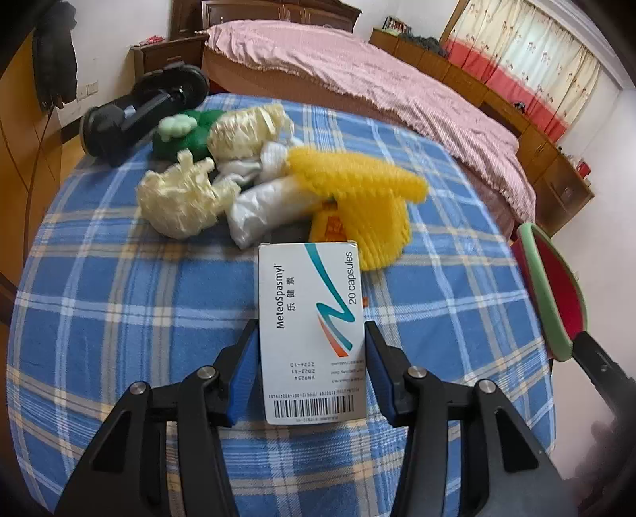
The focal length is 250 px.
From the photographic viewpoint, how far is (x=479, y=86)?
1752mm

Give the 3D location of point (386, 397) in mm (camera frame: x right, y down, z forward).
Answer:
(25, 47, 74)

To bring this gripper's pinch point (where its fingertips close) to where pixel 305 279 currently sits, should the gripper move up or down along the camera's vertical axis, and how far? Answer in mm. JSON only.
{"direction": "up", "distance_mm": 27}

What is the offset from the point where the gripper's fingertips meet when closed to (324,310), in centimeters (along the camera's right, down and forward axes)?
(0.5, -1.3, -2.1)

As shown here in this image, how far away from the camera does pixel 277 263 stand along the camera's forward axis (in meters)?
0.114

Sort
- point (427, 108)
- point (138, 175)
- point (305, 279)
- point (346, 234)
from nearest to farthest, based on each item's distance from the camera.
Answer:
point (305, 279)
point (346, 234)
point (138, 175)
point (427, 108)

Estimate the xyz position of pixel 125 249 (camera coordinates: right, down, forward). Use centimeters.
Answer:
(-14.0, -1.0, 14.0)

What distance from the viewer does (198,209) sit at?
133mm

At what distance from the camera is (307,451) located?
107mm

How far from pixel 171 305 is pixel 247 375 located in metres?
0.080

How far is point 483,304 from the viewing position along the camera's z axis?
197 millimetres

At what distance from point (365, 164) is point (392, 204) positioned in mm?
42

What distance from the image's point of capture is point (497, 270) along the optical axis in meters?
0.231

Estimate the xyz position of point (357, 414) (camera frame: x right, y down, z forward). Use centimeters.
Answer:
(2.0, 7.1, 9.7)

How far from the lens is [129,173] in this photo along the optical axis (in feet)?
0.576

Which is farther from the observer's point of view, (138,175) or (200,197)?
(138,175)

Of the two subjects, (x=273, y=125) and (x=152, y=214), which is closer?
(x=152, y=214)

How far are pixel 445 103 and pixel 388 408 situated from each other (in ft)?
4.660

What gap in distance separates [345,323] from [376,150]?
259mm

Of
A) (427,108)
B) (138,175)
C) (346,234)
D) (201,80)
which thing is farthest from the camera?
(427,108)

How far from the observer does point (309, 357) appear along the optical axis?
0.339 feet

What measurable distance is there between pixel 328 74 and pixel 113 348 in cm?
102.7

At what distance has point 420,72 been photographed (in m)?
1.510

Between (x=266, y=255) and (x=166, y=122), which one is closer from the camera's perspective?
(x=266, y=255)

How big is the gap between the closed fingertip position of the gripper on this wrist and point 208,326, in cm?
6.4

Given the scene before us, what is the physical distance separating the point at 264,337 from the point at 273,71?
115.5 cm

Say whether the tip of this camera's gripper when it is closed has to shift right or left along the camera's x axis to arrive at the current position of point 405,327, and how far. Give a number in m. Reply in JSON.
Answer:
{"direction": "right", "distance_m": 0.066}
